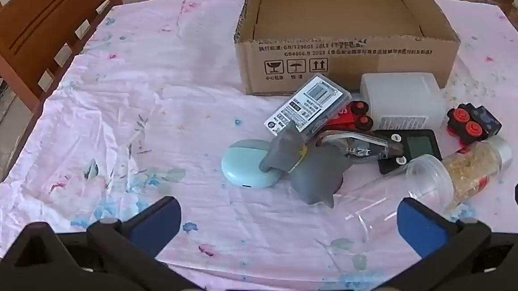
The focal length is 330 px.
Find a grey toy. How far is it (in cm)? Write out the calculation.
Location: (316, 169)
Edge pixels: (270, 145), (340, 185)
Size in the image = sqrt((340 - 270)^2 + (185 - 145)^2) = 81 px
Physical size: about 7.0 cm
Depth = focal length * physical size / size in the image = 330 * 7.0 / 81 = 28.5 cm
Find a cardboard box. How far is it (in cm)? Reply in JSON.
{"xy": [341, 20], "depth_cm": 47.6}
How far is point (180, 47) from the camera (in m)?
0.452
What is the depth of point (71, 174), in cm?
31.4
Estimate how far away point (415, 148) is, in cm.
32.5
